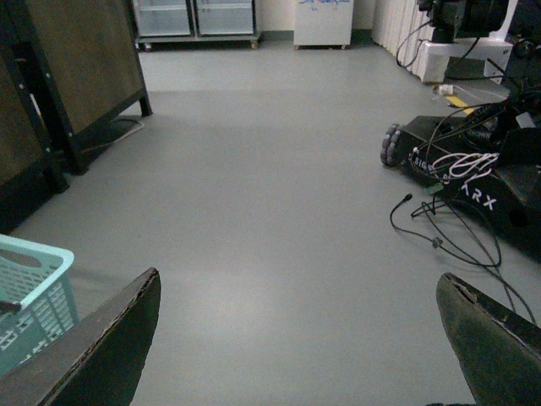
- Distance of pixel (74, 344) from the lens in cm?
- Pixel (74, 344) sits about 6.8cm away.
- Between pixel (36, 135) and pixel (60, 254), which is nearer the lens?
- Pixel (60, 254), I think.
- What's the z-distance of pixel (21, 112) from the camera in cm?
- 96.2cm from the camera.
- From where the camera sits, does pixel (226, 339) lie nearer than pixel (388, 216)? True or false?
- true
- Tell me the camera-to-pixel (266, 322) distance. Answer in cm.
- Estimated at 68.1cm.
